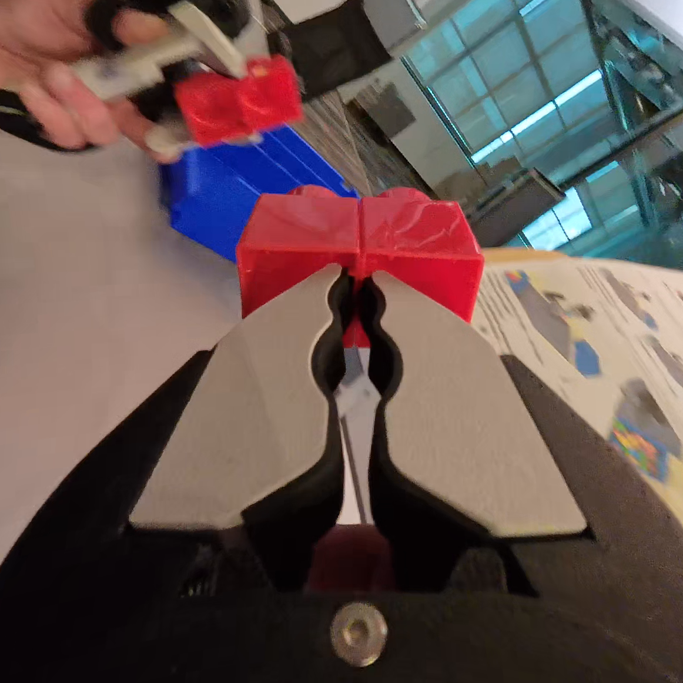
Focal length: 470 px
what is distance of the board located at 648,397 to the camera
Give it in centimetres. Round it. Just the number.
40
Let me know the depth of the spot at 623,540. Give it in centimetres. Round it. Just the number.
6
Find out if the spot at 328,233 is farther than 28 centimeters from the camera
no
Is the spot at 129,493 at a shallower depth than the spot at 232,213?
yes
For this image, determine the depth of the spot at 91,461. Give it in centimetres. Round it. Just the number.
8
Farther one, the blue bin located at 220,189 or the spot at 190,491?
blue bin located at 220,189
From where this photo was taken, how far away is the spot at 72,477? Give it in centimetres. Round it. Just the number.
7
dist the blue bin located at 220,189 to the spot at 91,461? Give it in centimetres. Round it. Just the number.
42
